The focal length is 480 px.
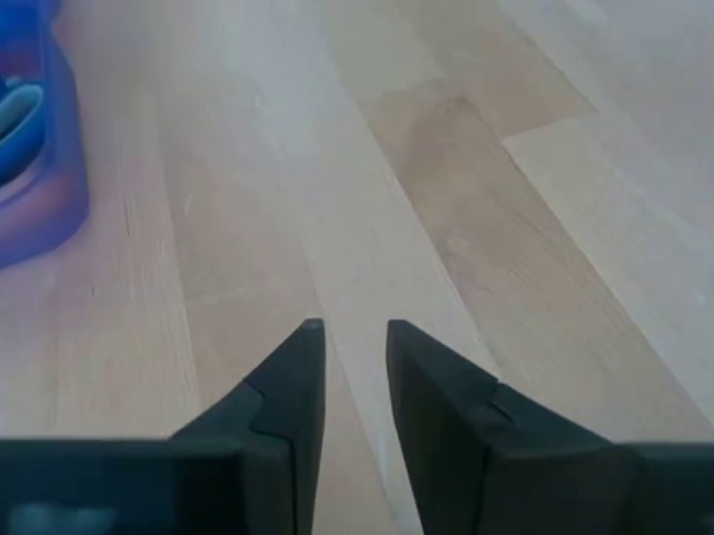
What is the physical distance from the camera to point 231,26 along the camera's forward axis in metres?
0.268

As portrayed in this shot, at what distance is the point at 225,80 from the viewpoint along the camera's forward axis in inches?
9.50

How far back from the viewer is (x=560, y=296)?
0.171 meters

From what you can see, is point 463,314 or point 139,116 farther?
point 139,116

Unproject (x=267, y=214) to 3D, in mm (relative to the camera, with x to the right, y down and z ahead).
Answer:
(-36, -21, 193)

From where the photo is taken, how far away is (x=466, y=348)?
0.528 feet

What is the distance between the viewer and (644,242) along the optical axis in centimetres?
18.2

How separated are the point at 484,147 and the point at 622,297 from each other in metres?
0.081

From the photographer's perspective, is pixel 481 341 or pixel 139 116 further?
pixel 139 116

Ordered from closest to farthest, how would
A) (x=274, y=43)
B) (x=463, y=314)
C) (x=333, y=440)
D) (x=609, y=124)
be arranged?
(x=333, y=440), (x=463, y=314), (x=609, y=124), (x=274, y=43)

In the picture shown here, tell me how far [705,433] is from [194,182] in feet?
0.647

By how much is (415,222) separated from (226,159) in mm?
88

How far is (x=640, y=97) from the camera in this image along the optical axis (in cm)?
22.5

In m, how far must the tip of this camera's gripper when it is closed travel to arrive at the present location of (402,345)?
0.018

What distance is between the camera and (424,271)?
0.177 meters

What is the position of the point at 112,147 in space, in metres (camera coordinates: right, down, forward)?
(-0.114, -0.056, 0.217)

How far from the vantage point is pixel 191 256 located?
18.3cm

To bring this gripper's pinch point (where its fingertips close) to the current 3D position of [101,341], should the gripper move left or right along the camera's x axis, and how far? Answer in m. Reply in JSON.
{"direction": "left", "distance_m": 0.091}

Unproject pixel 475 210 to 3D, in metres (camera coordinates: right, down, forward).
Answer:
(0.045, -0.022, 0.192)

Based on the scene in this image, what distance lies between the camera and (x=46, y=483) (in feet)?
0.108

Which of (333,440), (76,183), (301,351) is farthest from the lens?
(76,183)

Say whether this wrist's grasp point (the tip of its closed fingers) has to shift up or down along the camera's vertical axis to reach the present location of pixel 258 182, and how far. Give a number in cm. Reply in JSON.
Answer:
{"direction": "up", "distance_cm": 5.5}

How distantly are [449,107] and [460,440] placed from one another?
0.185 metres

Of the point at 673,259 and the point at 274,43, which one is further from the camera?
the point at 274,43

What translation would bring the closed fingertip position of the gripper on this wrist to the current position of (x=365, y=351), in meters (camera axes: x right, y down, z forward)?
(0.001, 0.009, 0.051)

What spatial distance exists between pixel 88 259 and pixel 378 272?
4.47 inches

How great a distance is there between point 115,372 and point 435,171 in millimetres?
143
